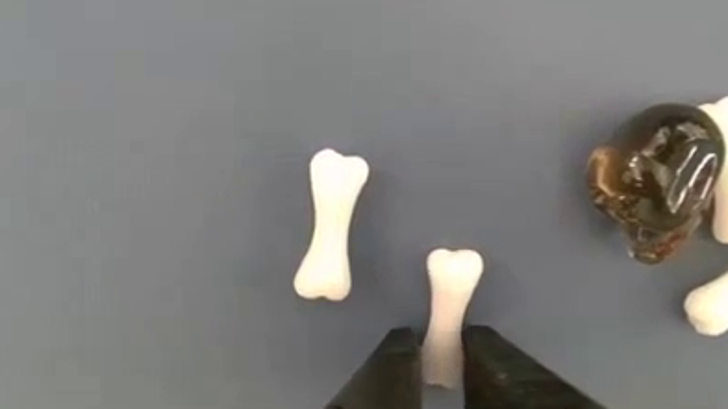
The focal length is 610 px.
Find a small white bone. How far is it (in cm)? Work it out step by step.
Position in the image: (449, 304)
Edges: (447, 387), (455, 250)
Apparent size = √((455 − 447)² + (387 − 250)²) = 137 px
True size ≈ 2.5 cm
Depth = focal length × true size ÷ apparent size = 610 × 2.5 ÷ 137 = 11.1 cm
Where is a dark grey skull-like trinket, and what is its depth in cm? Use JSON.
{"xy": [654, 178], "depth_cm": 9.0}
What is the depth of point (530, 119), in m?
0.101
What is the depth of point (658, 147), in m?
0.090
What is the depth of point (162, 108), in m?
0.098
